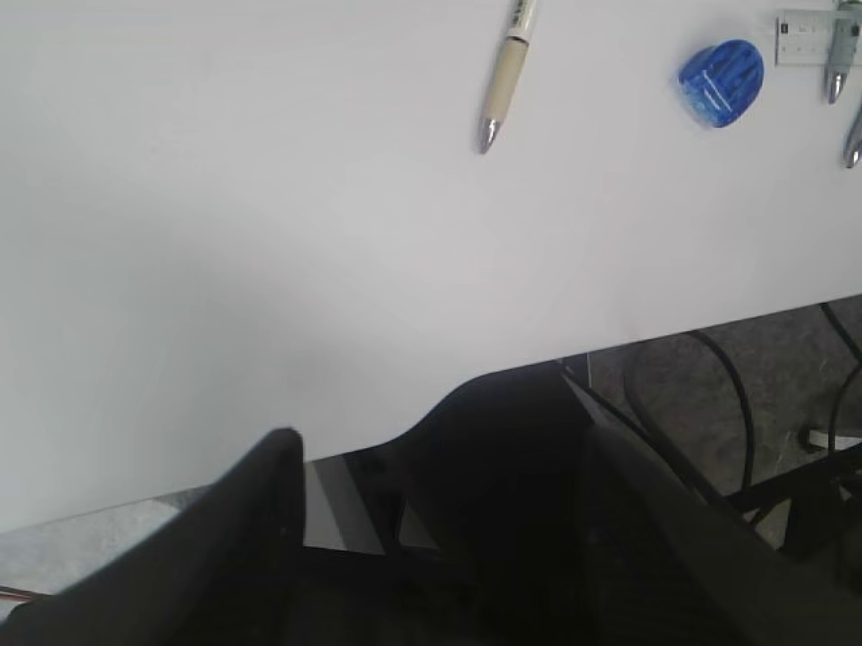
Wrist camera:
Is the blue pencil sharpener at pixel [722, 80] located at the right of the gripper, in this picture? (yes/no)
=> yes
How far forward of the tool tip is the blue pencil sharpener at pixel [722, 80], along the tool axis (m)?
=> approximately 0.26 meters
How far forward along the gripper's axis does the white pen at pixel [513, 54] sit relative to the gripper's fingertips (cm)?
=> approximately 24 centimeters
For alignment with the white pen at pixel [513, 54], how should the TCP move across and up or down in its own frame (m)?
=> right: 0.04 meters, up: 0.07 meters
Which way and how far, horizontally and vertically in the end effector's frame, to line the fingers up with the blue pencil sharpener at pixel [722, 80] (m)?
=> right: 0.14 meters, up: 0.06 meters
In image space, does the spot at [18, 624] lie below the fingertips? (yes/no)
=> yes
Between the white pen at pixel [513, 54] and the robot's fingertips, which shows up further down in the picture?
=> the robot's fingertips
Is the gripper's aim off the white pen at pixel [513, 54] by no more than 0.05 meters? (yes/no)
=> no
